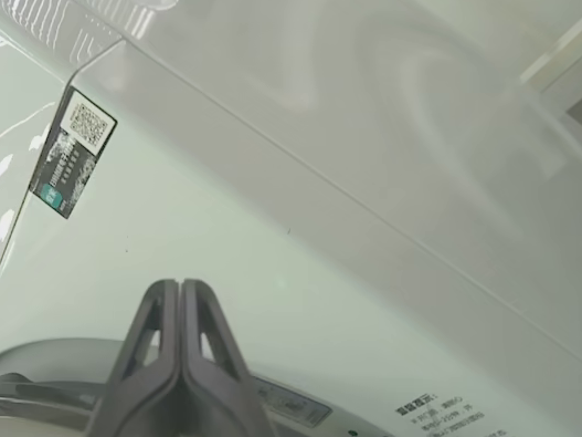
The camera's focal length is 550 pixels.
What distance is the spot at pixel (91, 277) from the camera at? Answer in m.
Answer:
0.263 metres or so.
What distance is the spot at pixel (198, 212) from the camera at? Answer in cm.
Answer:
About 22.8 centimetres from the camera.
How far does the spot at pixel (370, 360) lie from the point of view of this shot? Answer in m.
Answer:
Its depth is about 0.241 metres.
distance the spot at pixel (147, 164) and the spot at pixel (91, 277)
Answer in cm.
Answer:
Best guess: 8.0 centimetres.
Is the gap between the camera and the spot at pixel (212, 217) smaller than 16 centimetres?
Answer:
No
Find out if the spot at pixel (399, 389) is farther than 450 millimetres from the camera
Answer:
No
